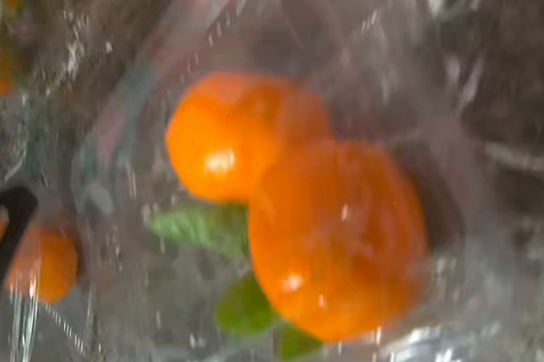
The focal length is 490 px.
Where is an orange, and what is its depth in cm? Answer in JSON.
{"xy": [240, 116], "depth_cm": 17.3}
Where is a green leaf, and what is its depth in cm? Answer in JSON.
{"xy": [206, 225], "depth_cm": 27.6}
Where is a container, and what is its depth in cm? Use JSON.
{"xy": [293, 7], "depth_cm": 23.1}
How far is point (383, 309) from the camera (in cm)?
14.7
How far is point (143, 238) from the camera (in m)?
0.324
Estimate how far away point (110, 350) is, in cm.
35.5
